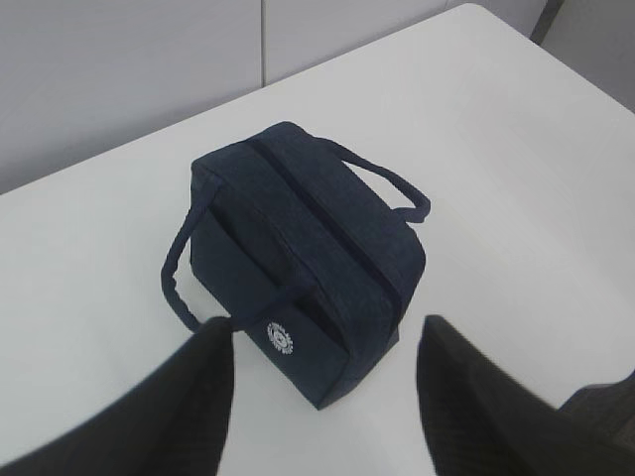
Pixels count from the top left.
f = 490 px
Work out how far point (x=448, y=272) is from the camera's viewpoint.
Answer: Around 577 mm.
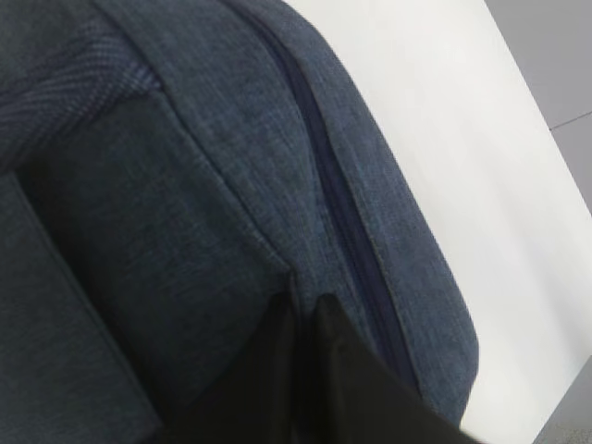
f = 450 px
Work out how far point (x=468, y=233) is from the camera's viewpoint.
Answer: Around 468 mm.
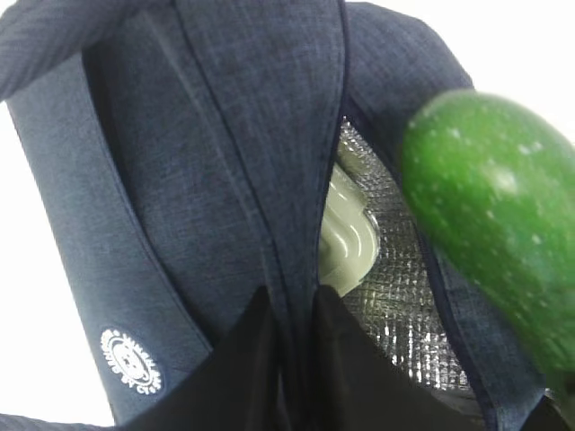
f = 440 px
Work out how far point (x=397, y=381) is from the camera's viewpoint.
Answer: Around 75 mm.
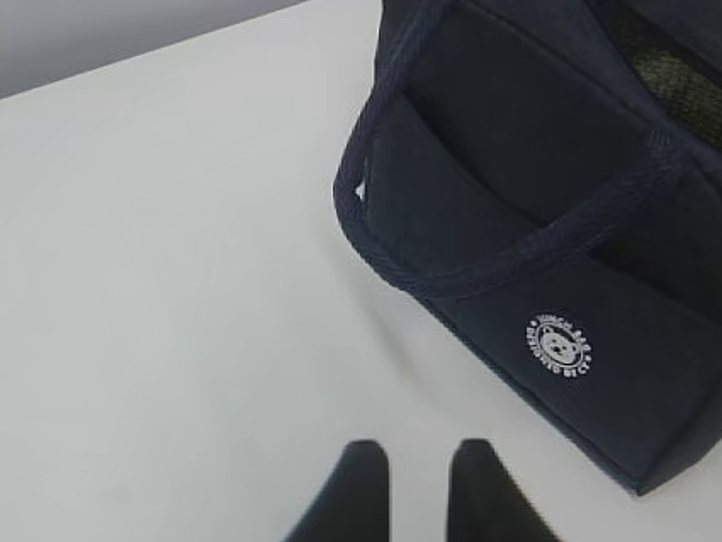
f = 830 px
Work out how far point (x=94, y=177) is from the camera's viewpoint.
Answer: Around 534 mm.
